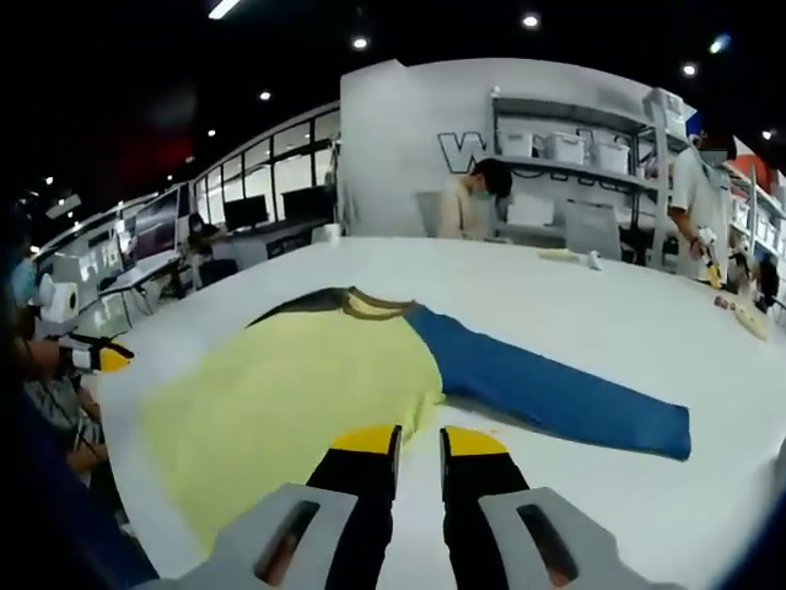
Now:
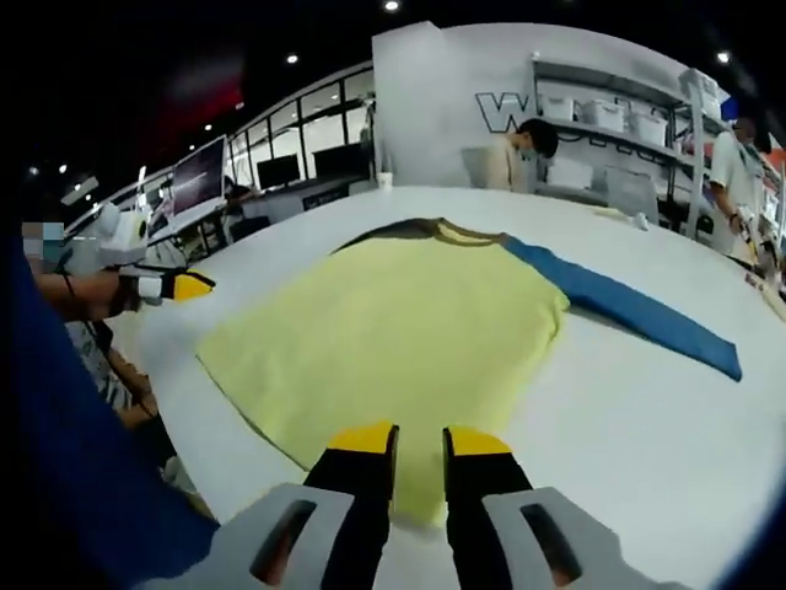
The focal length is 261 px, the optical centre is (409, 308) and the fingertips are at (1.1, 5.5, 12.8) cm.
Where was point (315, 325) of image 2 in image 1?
[210, 407]
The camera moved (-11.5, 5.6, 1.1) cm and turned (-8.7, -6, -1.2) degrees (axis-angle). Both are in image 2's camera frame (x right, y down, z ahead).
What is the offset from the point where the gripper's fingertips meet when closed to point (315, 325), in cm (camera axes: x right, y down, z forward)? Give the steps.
Match in image 1: (210, 407)
Lens distortion: too large to triangulate
Estimated depth ≈ 26.1 cm
Right of the camera ≈ -9.9 cm
Down from the camera ≈ 1.7 cm
Offset = (right, down, depth) - fingertips = (-9.9, 1.7, 26.1) - (1.1, 5.5, 12.8) = (-11.0, -3.8, 13.3) cm
Is that point where the fingertips would close? no
